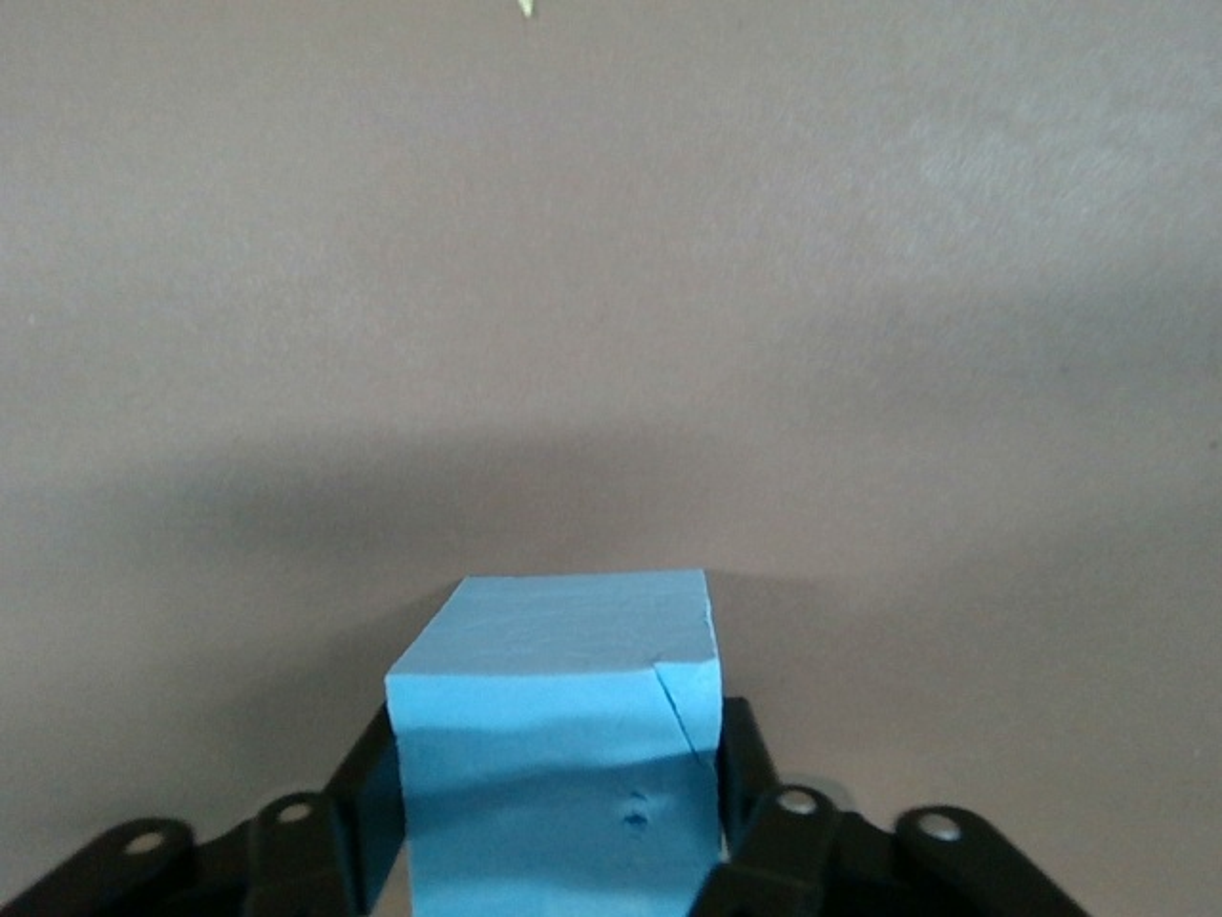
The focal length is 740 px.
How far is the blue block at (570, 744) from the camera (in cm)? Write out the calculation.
Physical size ~ 5.8 cm
Endpoints: (398, 744), (716, 744)
Apparent size = 716 - 398 = 318 px
Distance = focal length * physical size / apparent size = 740 * 5.8 / 318 = 13.5 cm
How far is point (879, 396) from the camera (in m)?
0.175
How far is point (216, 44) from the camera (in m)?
0.172
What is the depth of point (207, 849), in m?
0.111
